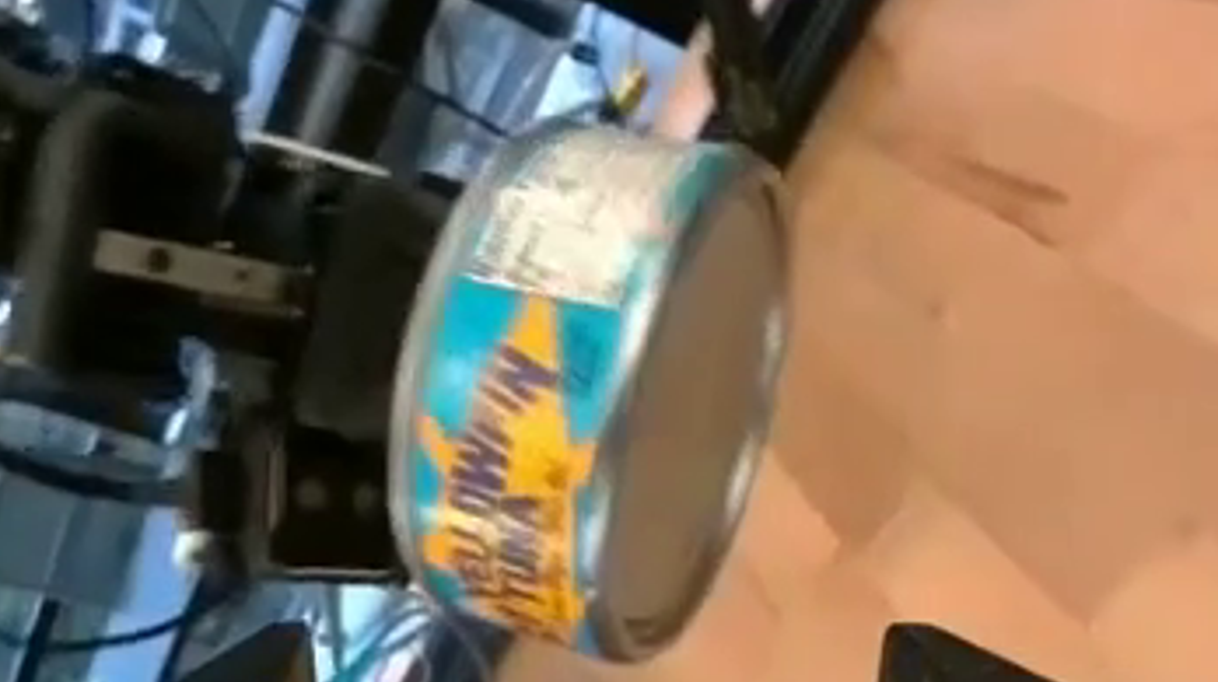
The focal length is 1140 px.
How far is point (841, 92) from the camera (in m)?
0.58
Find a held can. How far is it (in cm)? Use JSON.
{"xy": [596, 382], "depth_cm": 14.5}
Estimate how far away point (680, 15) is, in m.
1.21
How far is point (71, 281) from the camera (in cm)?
24.3
